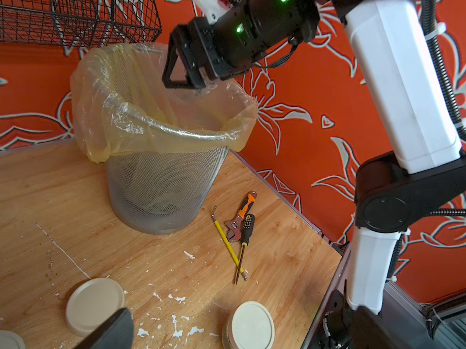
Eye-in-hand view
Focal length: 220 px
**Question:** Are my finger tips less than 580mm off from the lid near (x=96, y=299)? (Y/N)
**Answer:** Y.

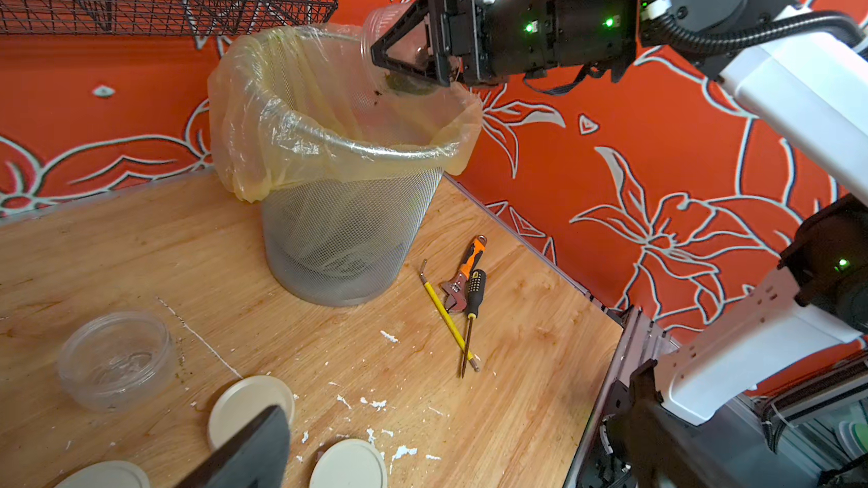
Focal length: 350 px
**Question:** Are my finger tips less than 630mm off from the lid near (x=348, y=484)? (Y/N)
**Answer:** Y.

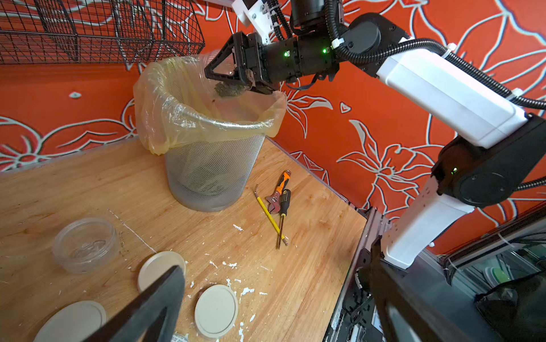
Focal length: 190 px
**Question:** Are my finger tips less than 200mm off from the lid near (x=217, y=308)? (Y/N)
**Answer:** N.

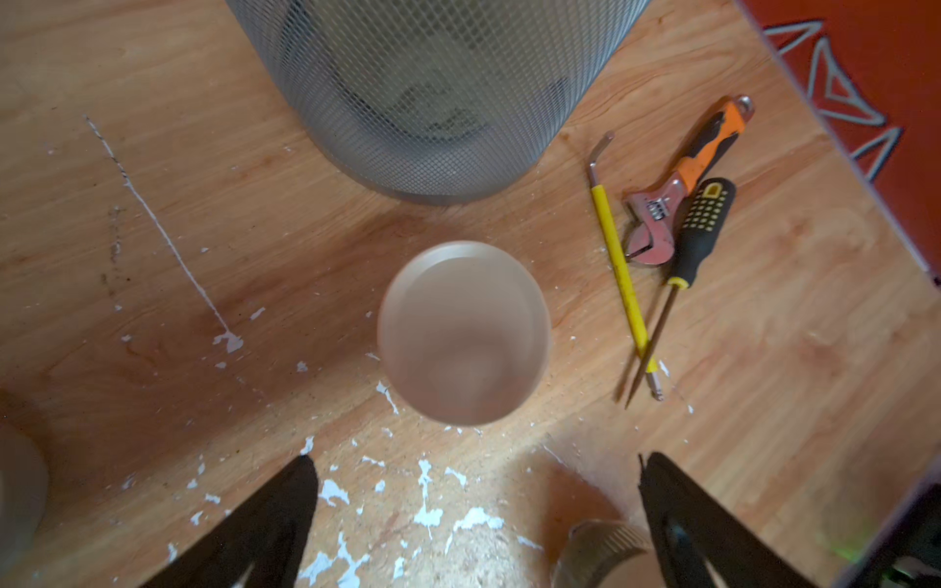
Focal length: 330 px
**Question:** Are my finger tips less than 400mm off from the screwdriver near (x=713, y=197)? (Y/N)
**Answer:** Y.

